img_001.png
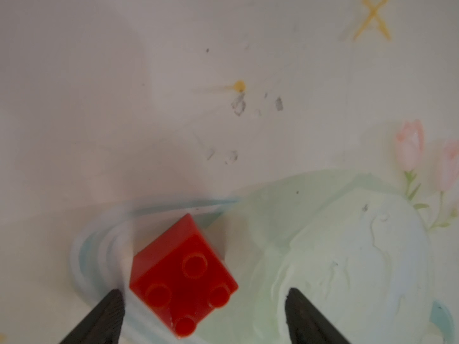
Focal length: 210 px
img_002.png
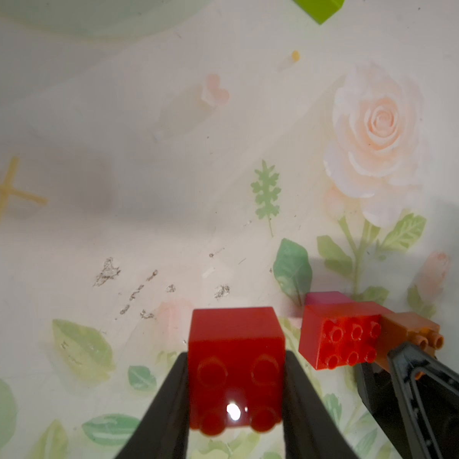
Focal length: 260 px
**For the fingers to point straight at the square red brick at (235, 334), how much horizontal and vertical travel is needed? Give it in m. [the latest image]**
0.001 m left, then 0.022 m up

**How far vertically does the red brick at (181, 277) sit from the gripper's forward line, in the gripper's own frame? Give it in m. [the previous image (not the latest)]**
0.017 m up

